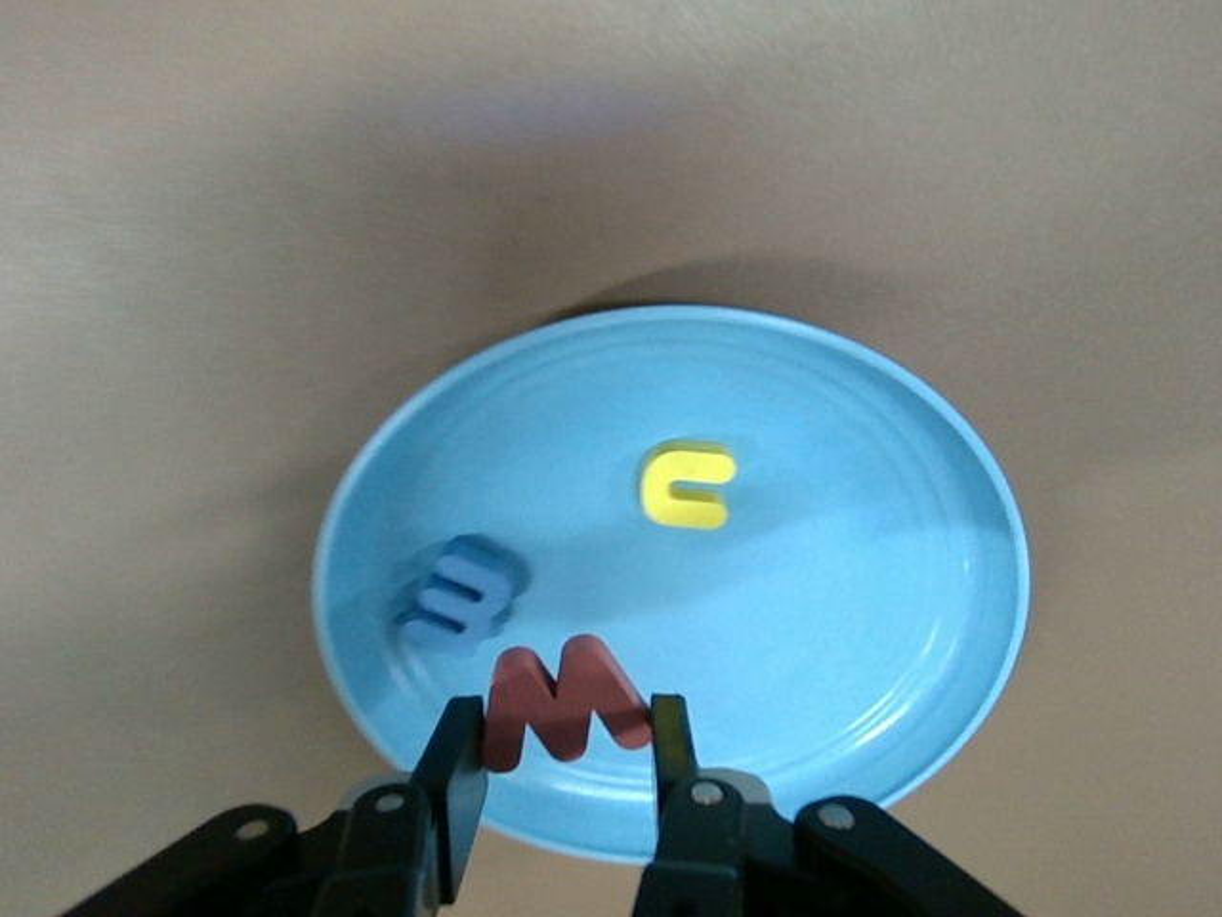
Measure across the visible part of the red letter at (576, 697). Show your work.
Real size: about 3.0 cm
Edges: (486, 715), (634, 687)
Apparent size = sqrt((634 - 486)^2 + (715 - 687)^2) = 151 px
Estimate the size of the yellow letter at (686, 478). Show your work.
Real size: about 2.5 cm
Edges: (683, 528), (690, 442)
Apparent size = sqrt((690 - 683)^2 + (528 - 442)^2) = 86 px
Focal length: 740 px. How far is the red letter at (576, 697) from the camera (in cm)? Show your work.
Depth = focal length * real size / apparent size = 740 * 3.0 / 151 = 14.7 cm
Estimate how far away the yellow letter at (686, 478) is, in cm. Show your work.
Depth = focal length * real size / apparent size = 740 * 2.5 / 86 = 21.5 cm
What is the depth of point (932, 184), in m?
0.174
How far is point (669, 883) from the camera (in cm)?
8.8
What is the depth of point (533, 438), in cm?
20.3
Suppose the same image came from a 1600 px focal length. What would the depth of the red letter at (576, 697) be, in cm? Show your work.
Depth = focal length * real size / apparent size = 1600 * 3.0 / 151 = 31.8 cm
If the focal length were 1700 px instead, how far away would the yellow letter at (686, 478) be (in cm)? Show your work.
Depth = focal length * real size / apparent size = 1700 * 2.5 / 86 = 49.4 cm
